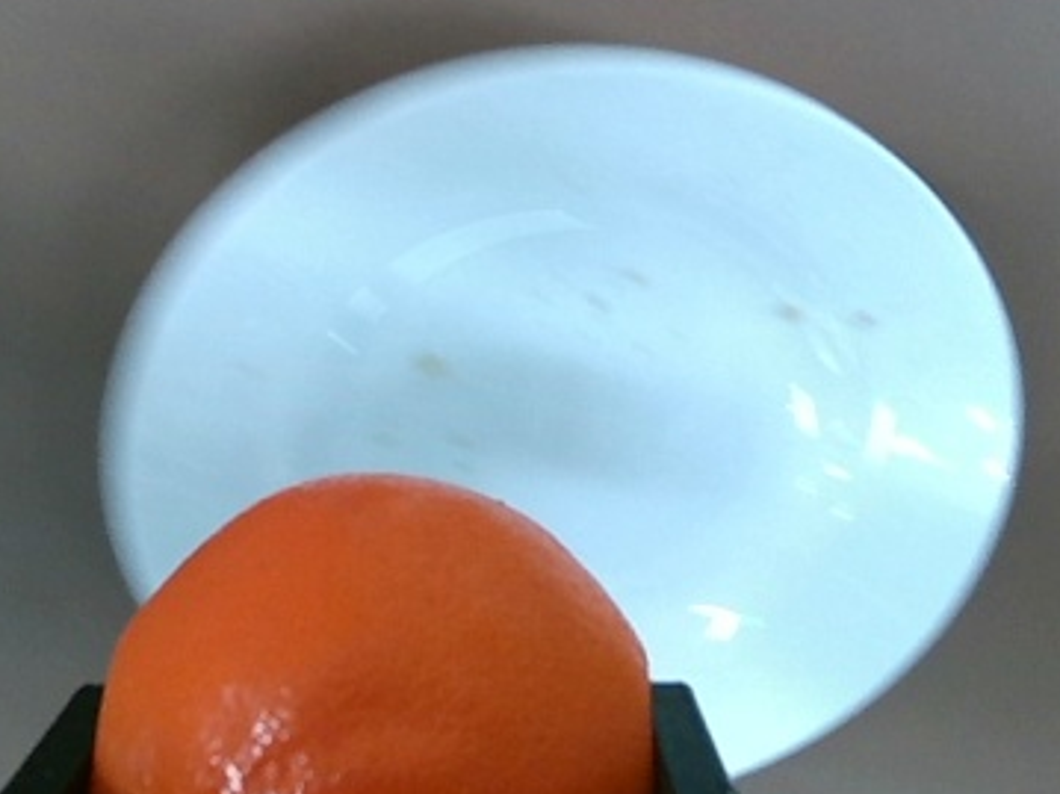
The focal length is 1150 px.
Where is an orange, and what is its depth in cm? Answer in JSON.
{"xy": [376, 757], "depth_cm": 11.9}
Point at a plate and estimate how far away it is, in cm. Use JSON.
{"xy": [612, 287], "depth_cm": 28.9}
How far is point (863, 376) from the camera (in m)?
0.28
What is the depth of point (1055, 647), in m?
0.36
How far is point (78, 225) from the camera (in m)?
0.29
